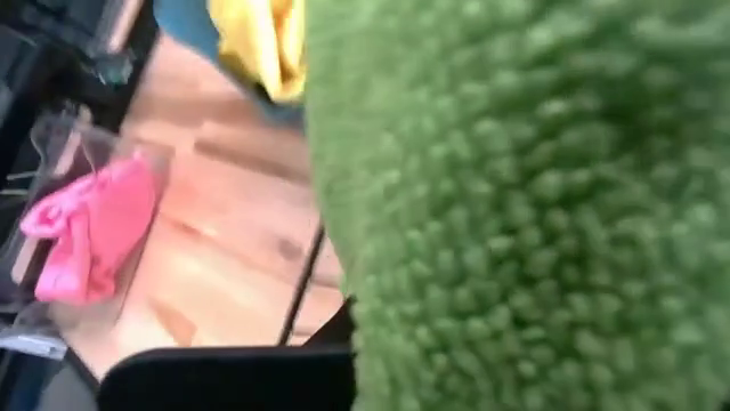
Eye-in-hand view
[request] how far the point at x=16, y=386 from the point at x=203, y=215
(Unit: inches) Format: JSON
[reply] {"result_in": 18.3}
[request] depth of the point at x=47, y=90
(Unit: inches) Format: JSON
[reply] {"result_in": 20.7}
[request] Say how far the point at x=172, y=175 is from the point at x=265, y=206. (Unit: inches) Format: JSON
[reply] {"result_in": 7.6}
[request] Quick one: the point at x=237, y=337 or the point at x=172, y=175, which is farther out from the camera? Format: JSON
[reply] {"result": "point at x=172, y=175"}
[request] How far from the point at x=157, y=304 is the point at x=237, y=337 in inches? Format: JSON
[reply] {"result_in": 5.9}
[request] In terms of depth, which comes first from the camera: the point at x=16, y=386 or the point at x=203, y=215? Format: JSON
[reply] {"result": "point at x=203, y=215"}
